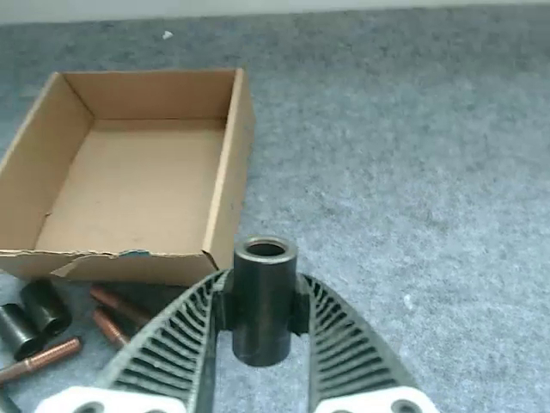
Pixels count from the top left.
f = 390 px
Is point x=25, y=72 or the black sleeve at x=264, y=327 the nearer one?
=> black sleeve at x=264, y=327
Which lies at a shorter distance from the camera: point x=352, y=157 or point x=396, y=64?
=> point x=352, y=157
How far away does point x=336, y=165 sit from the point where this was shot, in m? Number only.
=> 0.297
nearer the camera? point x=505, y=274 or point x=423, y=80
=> point x=505, y=274
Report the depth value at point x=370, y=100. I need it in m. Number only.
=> 0.331
